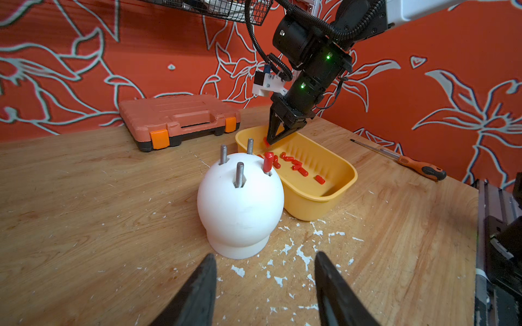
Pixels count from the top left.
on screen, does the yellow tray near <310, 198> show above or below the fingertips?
In the image, the yellow tray near <310, 198> is above the fingertips.
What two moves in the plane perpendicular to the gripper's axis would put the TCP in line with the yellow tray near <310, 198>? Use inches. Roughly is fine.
Shift 3 inches to the right and 3 inches down.
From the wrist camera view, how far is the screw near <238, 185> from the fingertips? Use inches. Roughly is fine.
Looks like 5 inches.
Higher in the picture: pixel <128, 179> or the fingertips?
Pixel <128, 179> is higher in the picture.
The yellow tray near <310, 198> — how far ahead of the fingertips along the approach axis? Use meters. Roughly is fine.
0.15 meters ahead.
